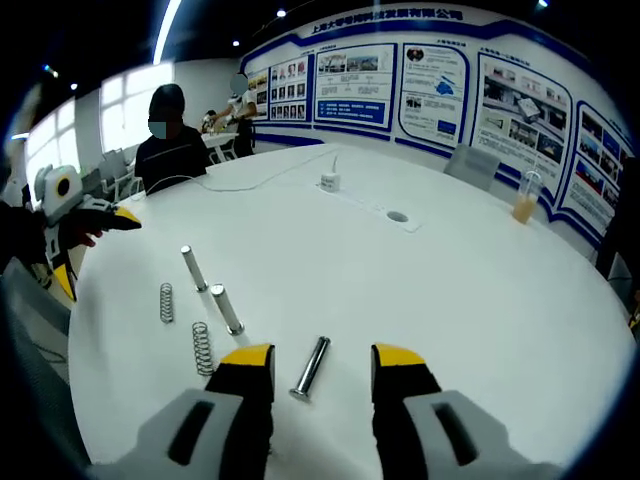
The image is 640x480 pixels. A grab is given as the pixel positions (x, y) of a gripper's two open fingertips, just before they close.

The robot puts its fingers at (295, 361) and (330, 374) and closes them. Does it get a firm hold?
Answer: Yes

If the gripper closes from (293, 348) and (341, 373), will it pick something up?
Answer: Yes

